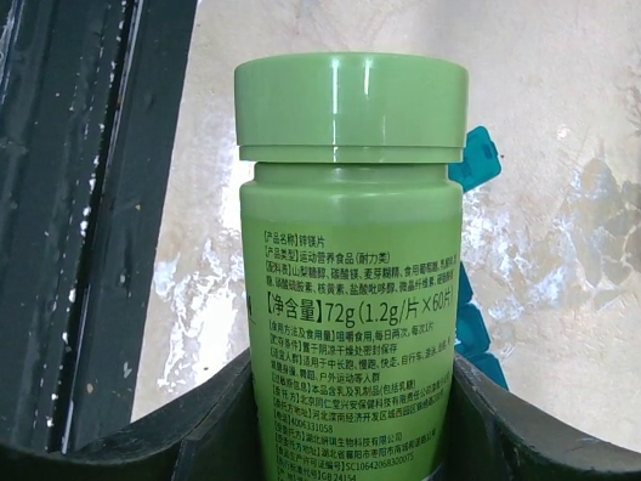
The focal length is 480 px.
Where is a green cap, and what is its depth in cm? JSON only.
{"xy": [370, 108], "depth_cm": 8.2}
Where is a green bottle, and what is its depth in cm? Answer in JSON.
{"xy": [352, 136], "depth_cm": 8.3}
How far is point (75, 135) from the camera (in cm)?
28.1
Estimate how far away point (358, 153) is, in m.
0.084
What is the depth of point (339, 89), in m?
0.081
